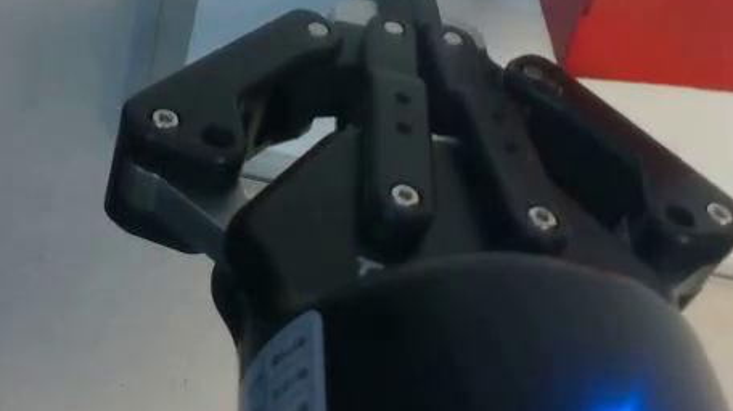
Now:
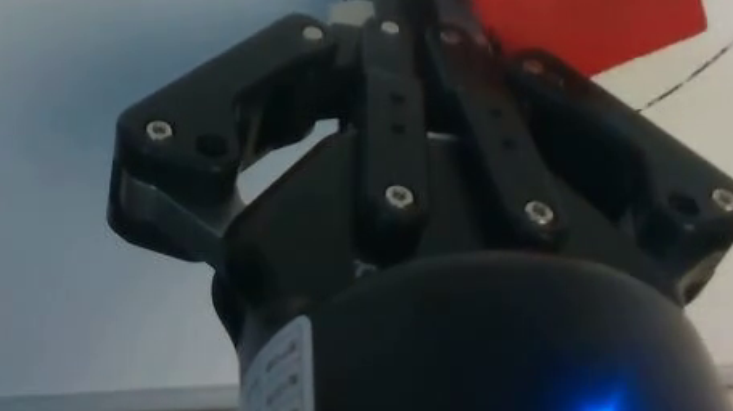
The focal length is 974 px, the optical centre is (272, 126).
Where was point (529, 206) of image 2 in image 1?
moved
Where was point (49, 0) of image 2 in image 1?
out of view
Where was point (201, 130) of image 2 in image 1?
moved
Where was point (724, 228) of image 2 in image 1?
moved
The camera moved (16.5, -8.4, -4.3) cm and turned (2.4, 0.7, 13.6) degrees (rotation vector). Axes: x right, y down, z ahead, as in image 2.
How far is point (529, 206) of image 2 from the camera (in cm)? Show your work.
Same point in image 1: it moved, so can't triangulate
Estimated depth ≈ 14.8 cm
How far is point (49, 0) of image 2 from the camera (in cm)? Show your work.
Same point in image 1: out of view, so can't triangulate
Estimated depth ≈ 27.9 cm
